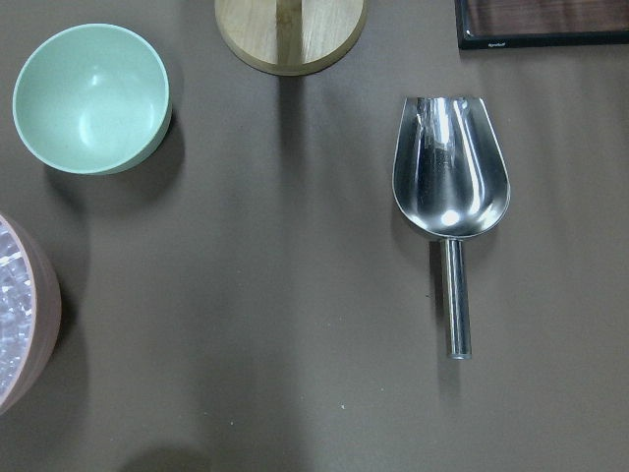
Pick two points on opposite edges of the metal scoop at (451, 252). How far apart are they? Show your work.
Physical size ≈ 22.9 cm
Endpoints: (451, 98), (451, 357)
Size in the image = 357 − 98 = 259 px
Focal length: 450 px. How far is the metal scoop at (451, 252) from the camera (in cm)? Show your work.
Distance from the camera = focal length × physical size ÷ size in the image = 450 × 22.9 ÷ 259 = 39.8 cm
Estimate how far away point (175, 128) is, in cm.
43.8
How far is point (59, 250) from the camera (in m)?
0.423
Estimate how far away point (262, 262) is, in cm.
41.6
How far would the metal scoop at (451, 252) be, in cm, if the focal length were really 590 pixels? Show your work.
Distance from the camera = focal length × physical size ÷ size in the image = 590 × 22.9 ÷ 259 = 52.2 cm
